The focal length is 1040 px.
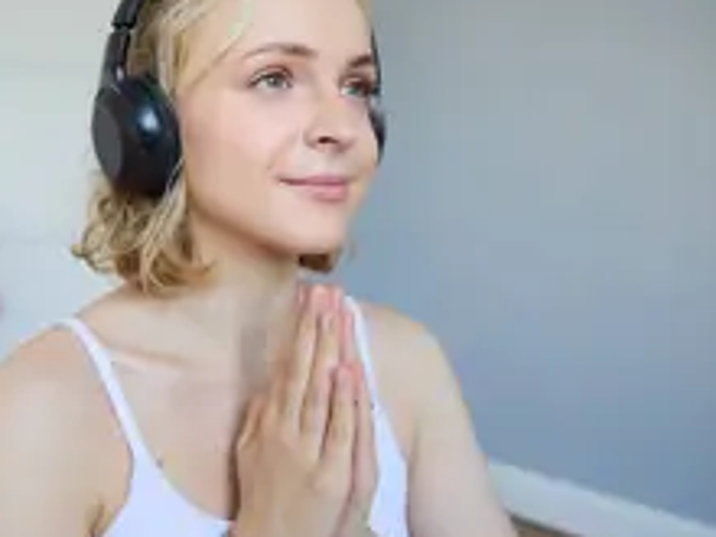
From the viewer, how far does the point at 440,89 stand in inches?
92.2

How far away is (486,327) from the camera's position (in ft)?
7.55

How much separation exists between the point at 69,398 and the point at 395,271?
6.33 feet

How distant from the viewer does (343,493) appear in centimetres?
58

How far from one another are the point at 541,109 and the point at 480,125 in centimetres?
17

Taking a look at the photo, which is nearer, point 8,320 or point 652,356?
point 652,356

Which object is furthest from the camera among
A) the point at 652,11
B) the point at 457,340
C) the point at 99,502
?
the point at 457,340

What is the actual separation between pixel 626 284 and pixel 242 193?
59.9 inches

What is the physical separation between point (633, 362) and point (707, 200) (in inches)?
13.3

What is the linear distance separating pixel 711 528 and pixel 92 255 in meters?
1.56

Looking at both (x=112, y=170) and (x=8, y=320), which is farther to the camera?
(x=8, y=320)

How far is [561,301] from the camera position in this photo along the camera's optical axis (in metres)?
2.14

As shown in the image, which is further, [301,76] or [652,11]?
[652,11]

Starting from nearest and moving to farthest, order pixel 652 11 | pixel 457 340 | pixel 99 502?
pixel 99 502 < pixel 652 11 < pixel 457 340

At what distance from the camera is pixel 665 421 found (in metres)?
2.01

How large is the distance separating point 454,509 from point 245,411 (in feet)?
0.56

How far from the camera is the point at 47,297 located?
258cm

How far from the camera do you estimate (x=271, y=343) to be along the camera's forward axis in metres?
0.70

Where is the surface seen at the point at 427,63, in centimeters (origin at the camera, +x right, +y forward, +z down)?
(15, 237, -46)

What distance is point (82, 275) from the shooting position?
2.63 m

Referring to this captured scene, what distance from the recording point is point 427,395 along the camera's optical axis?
30.6 inches

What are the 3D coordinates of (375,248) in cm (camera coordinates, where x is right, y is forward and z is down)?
(4, 256, -5)

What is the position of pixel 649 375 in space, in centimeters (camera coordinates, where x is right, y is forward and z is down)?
(53, 202, 20)
